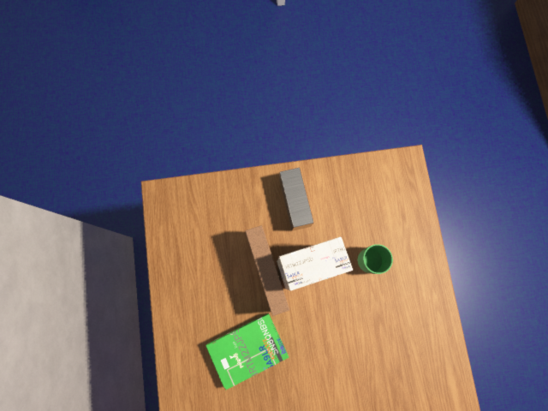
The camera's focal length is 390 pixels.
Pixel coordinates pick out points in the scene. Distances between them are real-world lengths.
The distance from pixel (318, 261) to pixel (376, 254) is 7.9 inches.
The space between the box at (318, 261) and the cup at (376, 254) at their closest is 1.7 inches.
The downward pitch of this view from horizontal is 79°.
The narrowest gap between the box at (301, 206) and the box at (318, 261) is 1.7 inches.
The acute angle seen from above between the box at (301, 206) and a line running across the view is 77°.
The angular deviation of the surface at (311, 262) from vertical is 90°.
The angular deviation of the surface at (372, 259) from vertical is 90°.
